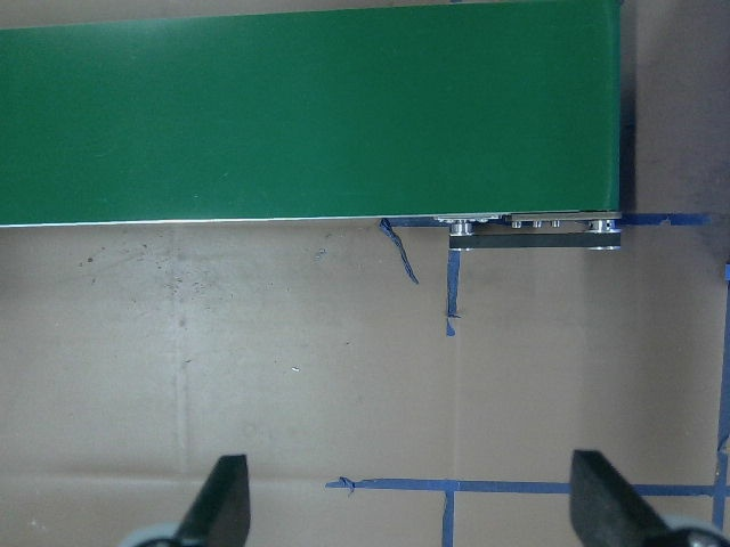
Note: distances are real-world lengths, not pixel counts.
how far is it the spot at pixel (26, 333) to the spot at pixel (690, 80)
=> 62.9 cm
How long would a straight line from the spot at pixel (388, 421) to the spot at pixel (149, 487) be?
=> 23.4 cm
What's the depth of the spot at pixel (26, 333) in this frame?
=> 49.3 cm
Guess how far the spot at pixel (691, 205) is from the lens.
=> 44.8 cm
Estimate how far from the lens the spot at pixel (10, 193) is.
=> 41.2 cm
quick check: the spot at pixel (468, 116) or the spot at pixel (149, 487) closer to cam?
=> the spot at pixel (468, 116)
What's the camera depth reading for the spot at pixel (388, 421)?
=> 47.9 cm
